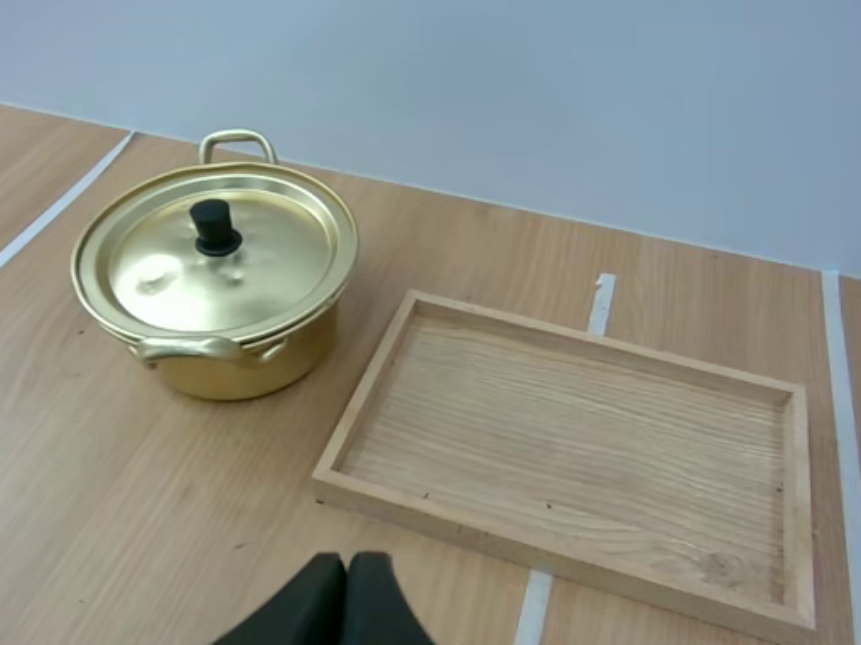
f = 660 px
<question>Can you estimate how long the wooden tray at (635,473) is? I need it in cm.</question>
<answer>26.0 centimeters</answer>
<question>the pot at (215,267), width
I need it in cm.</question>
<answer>16.9 centimeters</answer>
